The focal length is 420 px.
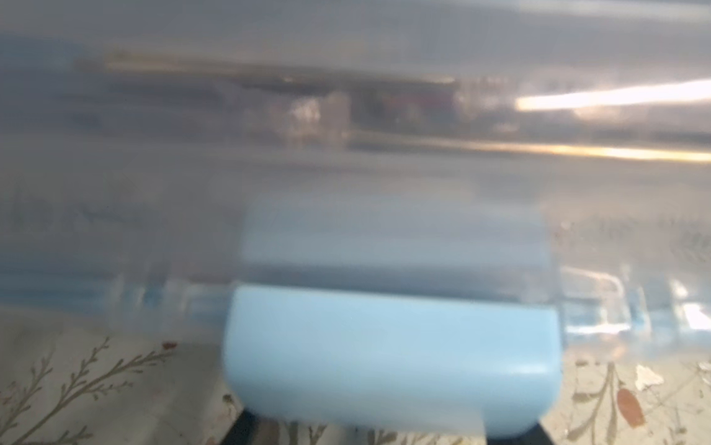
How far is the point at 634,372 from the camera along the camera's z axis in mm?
142

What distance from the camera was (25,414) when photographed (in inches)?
5.68

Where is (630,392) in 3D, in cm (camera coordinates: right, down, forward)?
(9.1, 5.2, 14.0)

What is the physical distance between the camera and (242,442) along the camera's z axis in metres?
0.073

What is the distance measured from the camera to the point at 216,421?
142 millimetres

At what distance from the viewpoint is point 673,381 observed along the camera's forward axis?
0.141m

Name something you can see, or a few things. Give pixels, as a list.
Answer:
- blue latch (391, 361)

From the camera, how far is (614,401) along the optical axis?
0.140 m

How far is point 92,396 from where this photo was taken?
145mm

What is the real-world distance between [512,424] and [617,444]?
10.3 cm

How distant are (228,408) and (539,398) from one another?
11.1 centimetres

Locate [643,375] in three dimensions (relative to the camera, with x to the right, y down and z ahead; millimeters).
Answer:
(97, 47, 141)

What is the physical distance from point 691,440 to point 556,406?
4.4cm

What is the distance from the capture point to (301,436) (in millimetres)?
140
